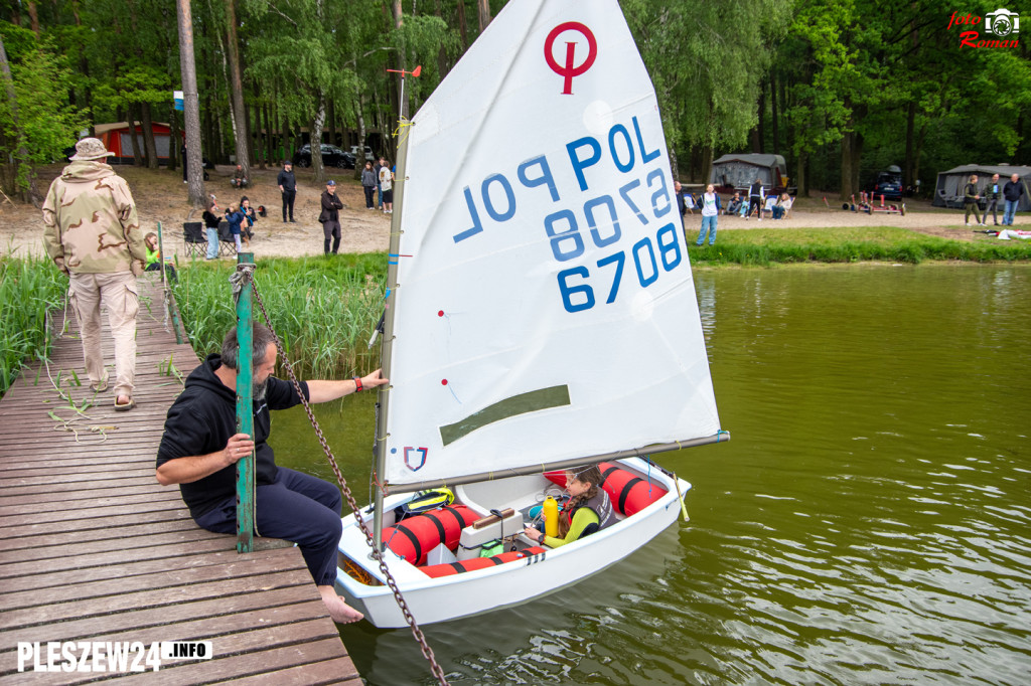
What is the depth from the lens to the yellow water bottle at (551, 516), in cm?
581.2
